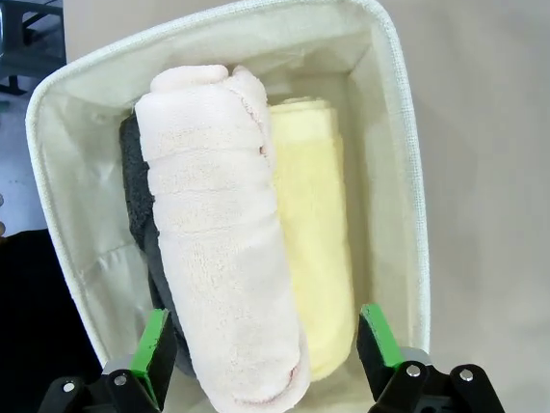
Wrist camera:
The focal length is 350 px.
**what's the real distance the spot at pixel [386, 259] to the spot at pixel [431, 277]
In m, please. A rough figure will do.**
About 0.06 m.

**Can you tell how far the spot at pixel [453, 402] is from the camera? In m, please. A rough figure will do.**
Roughly 0.08 m.

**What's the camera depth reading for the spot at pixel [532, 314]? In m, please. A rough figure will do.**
Roughly 0.29 m.

